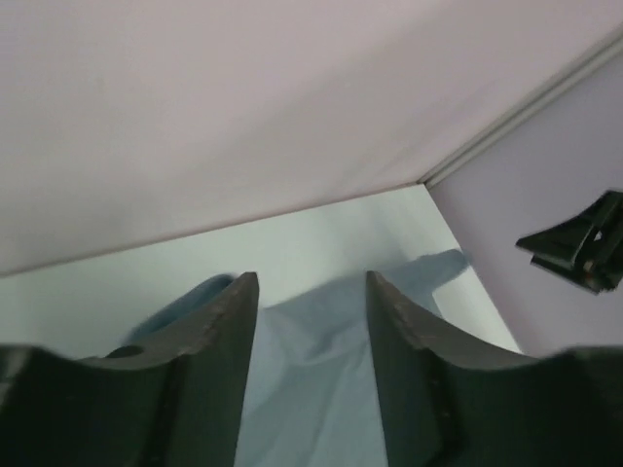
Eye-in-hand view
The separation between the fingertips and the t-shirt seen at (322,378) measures 39 cm.
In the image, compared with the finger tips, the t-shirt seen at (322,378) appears lower.
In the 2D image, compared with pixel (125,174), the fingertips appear lower.
